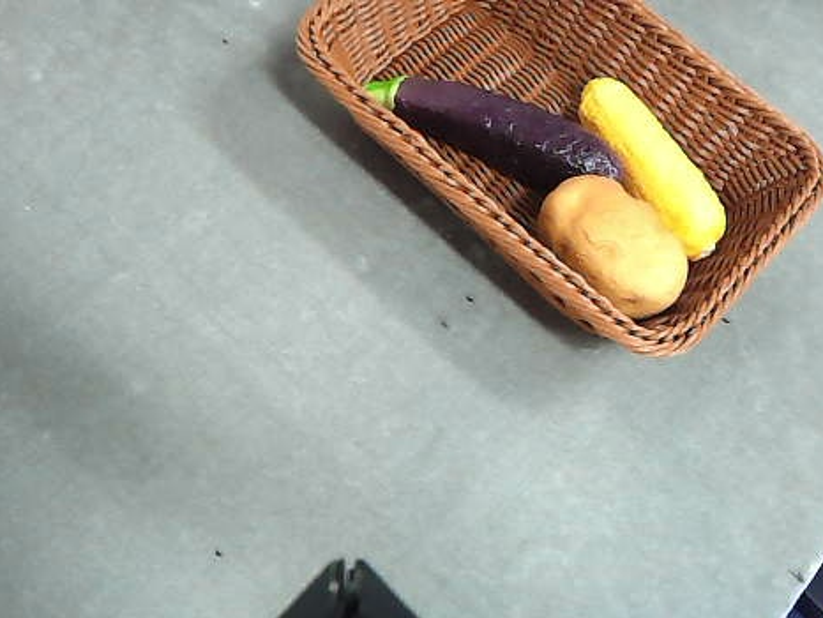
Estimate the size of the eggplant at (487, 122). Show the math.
True span ≈ 13.7 cm
Edge pixels: (397, 78), (592, 174)
Span in pixels = √((592 - 397)² + (174 - 78)²) = 217 px
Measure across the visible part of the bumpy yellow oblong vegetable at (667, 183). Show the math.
True span ≈ 13.2 cm
Edge pixels: (586, 85), (716, 243)
Span in pixels = √((716 - 586)² + (243 - 85)²) = 205 px
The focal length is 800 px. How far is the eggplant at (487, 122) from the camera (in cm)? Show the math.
Distance from the camera = focal length · true span / span in pixels = 800 · 13.7 / 217 = 50.5 cm
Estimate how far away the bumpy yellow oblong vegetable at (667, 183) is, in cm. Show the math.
Distance from the camera = focal length · true span / span in pixels = 800 · 13.2 / 205 = 51.5 cm
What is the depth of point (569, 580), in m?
0.448
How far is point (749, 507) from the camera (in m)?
0.473
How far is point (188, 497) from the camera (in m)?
0.441
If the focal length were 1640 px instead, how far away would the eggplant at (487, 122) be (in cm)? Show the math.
Distance from the camera = focal length · true span / span in pixels = 1640 · 13.7 / 217 = 103.5 cm
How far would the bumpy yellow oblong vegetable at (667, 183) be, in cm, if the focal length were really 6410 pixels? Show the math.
Distance from the camera = focal length · true span / span in pixels = 6410 · 13.2 / 205 = 412.7 cm
